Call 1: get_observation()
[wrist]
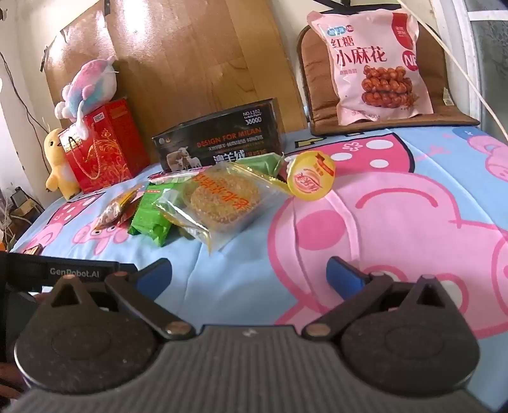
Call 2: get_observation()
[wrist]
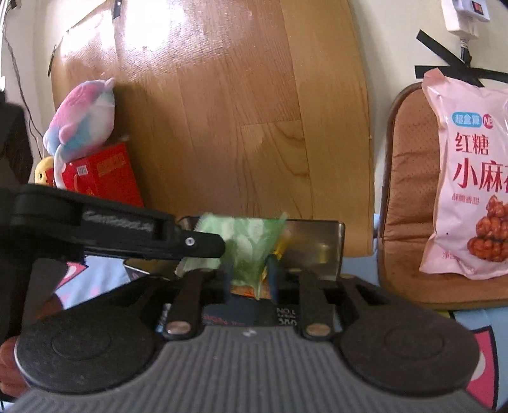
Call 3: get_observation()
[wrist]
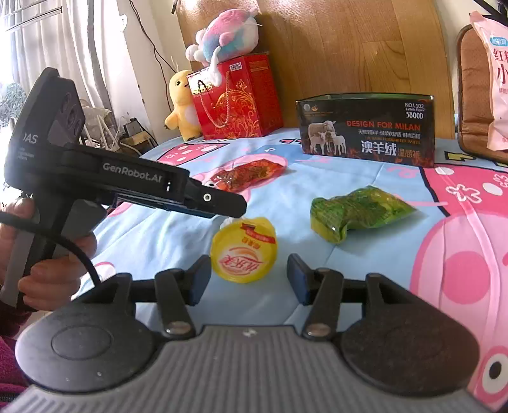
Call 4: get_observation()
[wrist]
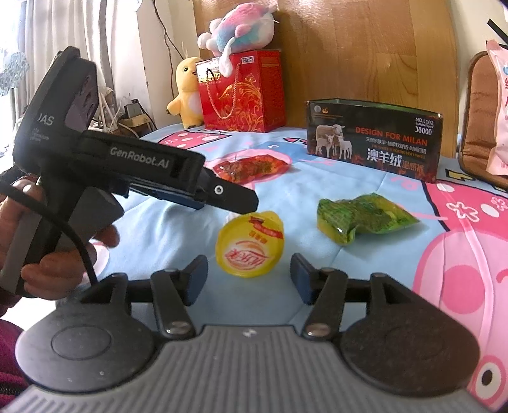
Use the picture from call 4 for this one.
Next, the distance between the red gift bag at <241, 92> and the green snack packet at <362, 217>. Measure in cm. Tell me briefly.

roughly 43.8cm

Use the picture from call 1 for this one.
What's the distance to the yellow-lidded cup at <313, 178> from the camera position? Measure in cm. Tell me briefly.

Depth: 21.9cm.

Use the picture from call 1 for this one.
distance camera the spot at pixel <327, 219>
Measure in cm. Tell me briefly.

About 18.9cm.

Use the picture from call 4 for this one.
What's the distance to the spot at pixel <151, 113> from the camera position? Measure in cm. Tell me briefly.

Looks like 78.4cm.

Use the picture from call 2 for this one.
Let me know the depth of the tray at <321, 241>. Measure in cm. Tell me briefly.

Approximately 20.7cm.

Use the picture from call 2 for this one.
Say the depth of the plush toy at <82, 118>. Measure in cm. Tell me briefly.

It's about 30.1cm away.

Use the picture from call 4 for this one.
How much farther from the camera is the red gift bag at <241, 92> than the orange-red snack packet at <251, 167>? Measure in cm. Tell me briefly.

The red gift bag at <241, 92> is 20.0cm farther back.

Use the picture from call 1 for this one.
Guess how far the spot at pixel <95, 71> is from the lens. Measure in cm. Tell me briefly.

Around 40.8cm.

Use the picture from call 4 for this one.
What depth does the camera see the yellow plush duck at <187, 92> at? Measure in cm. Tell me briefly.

About 61.4cm.

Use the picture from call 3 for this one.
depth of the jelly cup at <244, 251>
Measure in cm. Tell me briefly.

Roughly 13.4cm.

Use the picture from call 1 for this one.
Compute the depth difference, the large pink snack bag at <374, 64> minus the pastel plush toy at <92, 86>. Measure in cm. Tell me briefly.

-8.1cm.

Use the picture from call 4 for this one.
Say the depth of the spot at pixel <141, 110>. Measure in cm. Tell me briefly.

76.8cm from the camera.

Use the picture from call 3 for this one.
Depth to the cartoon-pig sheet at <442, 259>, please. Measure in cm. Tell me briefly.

The cartoon-pig sheet at <442, 259> sits about 11.8cm away.

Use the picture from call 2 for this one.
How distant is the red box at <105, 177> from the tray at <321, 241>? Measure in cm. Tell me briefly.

Somewhere around 35.7cm.

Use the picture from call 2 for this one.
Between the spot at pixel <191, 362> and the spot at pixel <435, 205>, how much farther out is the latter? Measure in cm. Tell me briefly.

16.6cm behind.

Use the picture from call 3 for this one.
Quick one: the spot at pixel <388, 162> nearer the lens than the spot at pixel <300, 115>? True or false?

True

